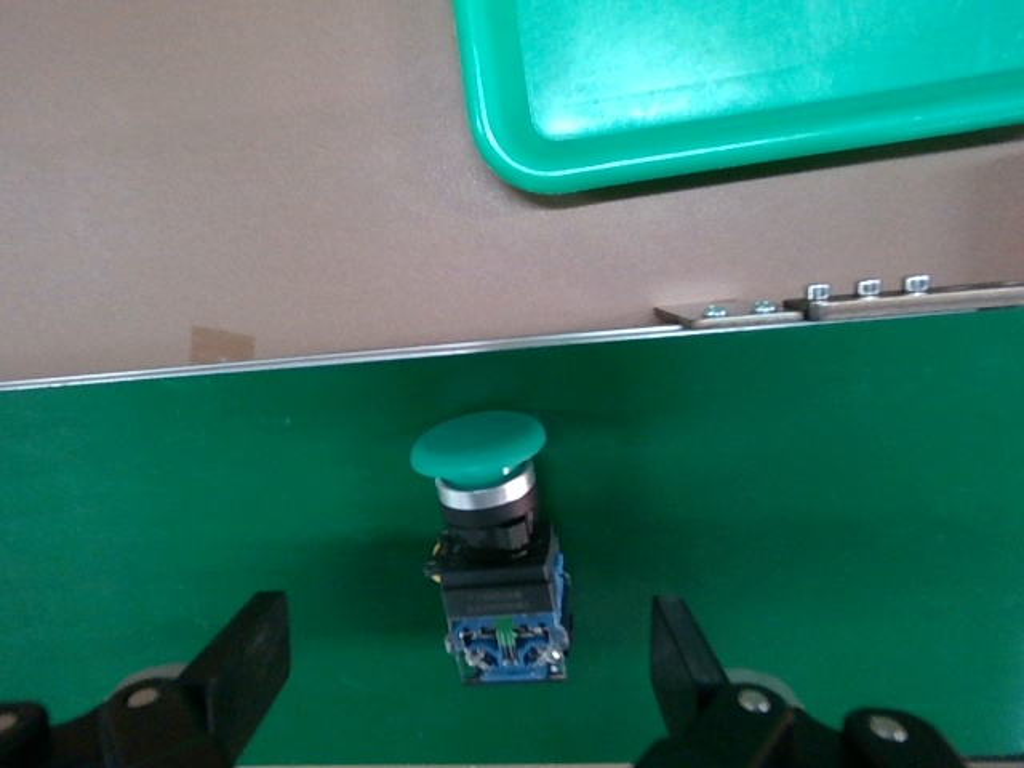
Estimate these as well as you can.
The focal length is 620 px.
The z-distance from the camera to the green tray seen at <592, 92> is 24 cm.
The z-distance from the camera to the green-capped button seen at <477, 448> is 18 cm.
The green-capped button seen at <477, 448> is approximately 4 cm in width.
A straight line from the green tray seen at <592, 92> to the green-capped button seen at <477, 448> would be 15 cm long.
